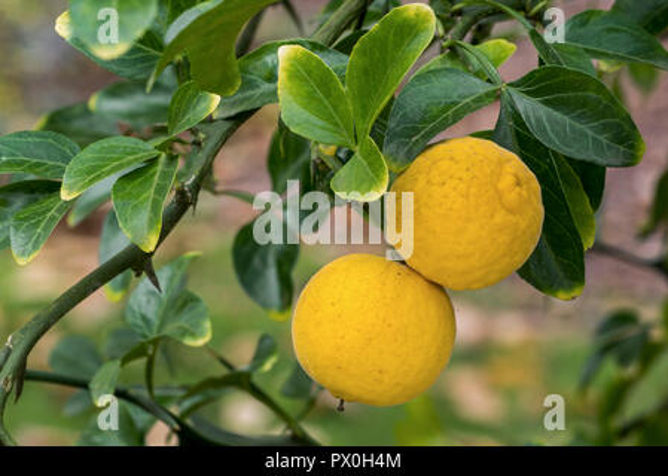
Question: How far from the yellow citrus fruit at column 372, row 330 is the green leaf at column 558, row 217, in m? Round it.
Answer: Close to 0.07 meters.

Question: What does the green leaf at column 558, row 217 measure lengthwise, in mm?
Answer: That's around 58 millimeters.

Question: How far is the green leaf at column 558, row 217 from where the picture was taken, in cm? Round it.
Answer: The camera is 35 centimeters from the green leaf at column 558, row 217.

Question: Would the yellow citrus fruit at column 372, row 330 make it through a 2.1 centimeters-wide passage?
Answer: No

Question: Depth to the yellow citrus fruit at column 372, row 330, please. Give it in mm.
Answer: The camera is 327 millimeters from the yellow citrus fruit at column 372, row 330.

